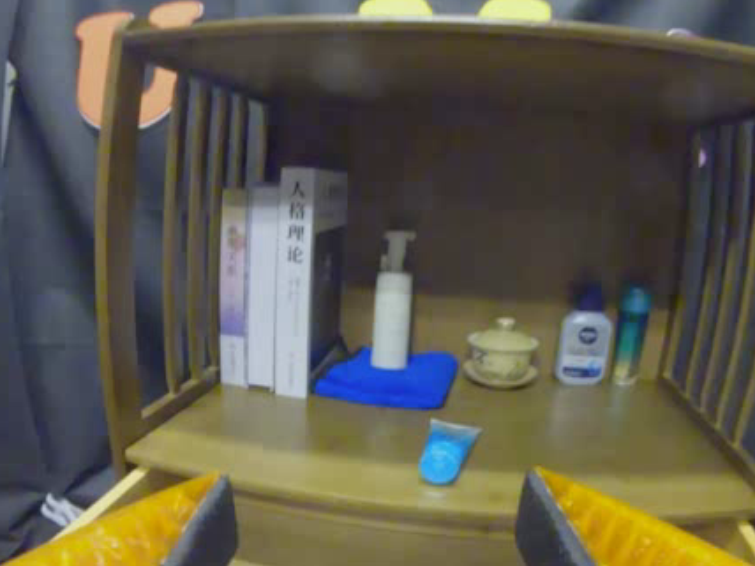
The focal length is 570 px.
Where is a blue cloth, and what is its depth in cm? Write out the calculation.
Pixel: (371, 387)
Opposite edges: (322, 376), (452, 381)
Span in pixels = sqrt((452 - 322)^2 + (381 - 376)^2) = 130 px
Actual span: about 14.2 cm
Distance = focal length * actual span / span in pixels = 570 * 14.2 / 130 = 62.3 cm
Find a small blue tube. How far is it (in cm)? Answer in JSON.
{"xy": [450, 439], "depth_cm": 43.9}
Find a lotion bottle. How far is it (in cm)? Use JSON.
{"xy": [396, 284], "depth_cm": 66.4}
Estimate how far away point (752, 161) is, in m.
0.45
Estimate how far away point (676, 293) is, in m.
0.65
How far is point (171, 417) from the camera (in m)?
0.49
